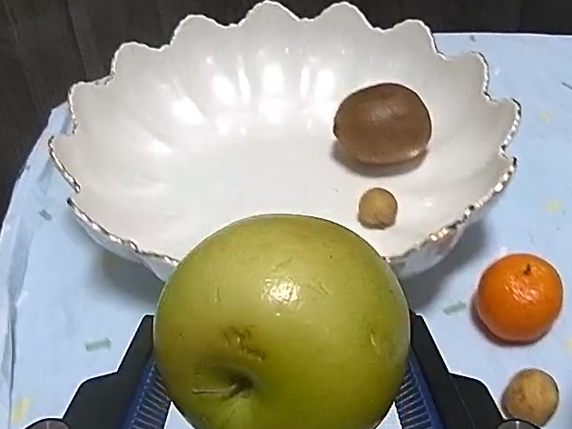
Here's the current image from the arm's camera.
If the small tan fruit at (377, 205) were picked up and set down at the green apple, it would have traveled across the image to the left.
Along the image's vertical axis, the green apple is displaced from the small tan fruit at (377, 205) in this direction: down.
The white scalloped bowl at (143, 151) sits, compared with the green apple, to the left in the photo.
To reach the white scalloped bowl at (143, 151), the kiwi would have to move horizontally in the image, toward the left.
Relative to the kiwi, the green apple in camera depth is closer.
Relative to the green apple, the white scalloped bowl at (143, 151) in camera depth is farther.
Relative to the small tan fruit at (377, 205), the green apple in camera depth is closer.
